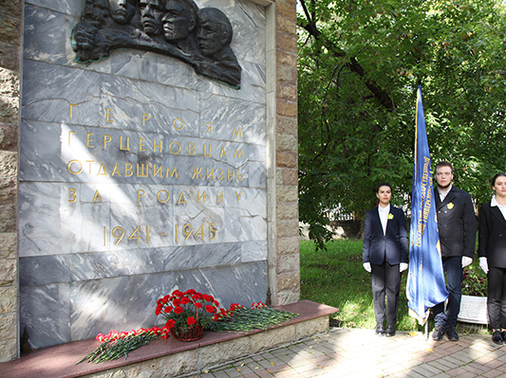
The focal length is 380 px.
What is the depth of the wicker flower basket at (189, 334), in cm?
357.2
